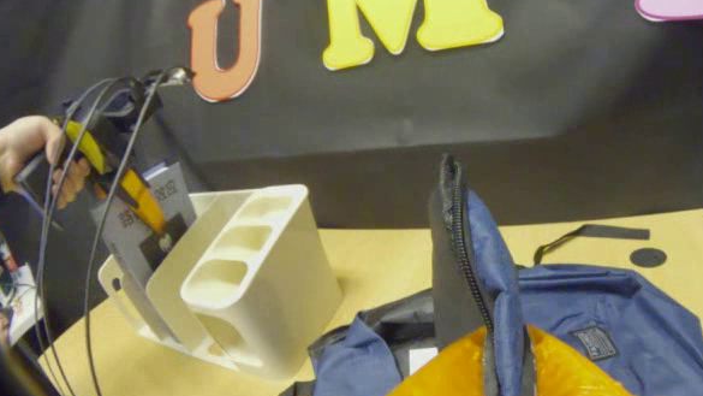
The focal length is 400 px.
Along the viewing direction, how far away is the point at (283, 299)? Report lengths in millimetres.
Roughly 431 mm.

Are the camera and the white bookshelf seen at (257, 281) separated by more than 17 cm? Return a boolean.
True

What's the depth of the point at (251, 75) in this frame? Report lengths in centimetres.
Roughly 86.3 cm from the viewpoint.

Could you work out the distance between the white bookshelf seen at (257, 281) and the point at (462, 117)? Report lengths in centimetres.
roughly 43.9 cm

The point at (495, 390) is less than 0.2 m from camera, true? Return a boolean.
True

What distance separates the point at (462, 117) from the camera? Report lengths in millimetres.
That's 624 mm.

